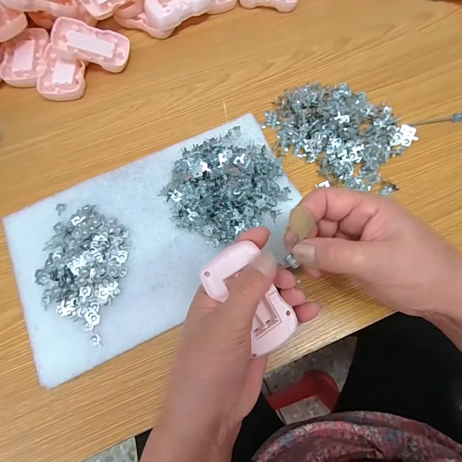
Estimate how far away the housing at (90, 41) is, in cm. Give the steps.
Endpoints: (51, 33), (128, 56)
Actual size ≈ 10.4 cm
Size in the image = sqrt((128 - 51)^2 + (56 - 33)^2) = 80 px
Focal length ≈ 290 px
Distance from the camera = focal length * actual size / size in the image = 290 * 10.4 / 80 = 37.7 cm
